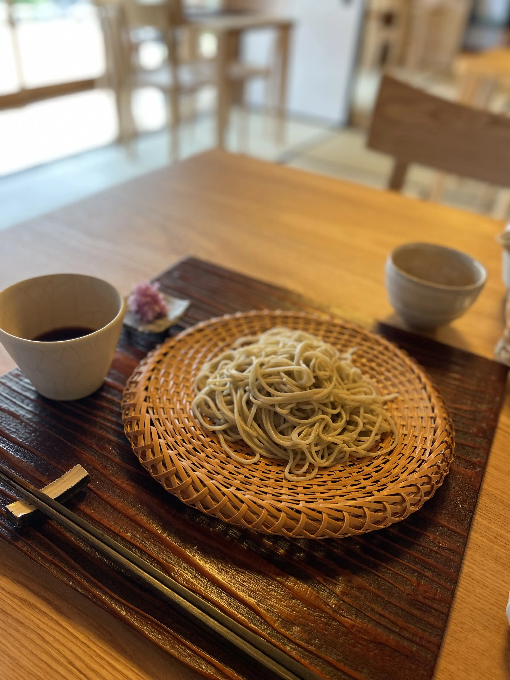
Please, the length of the pile of soba noodles at pixel (292, 403)?
=> 14.1 cm.
open gripper how much for the white ceramic cup at pixel (432, 283)?
=> Best guess: 8.4 cm.
Report the longest visible dimension of the chopstick rest at pixel (53, 492).
=> About 5.5 cm, I think.
